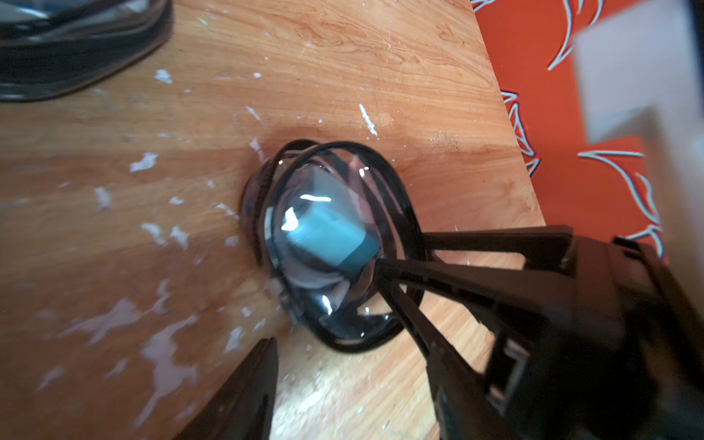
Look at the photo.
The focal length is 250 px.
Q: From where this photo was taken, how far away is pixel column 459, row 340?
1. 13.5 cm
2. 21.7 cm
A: 2.
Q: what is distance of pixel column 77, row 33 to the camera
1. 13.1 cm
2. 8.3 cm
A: 2.
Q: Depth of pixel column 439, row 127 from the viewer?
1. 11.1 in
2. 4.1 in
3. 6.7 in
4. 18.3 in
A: 1.
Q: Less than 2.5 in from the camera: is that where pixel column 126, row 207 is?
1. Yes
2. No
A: 2.
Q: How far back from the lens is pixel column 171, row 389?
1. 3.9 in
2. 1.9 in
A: 1.
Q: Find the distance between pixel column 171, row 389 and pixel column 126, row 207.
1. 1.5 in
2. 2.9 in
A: 2.
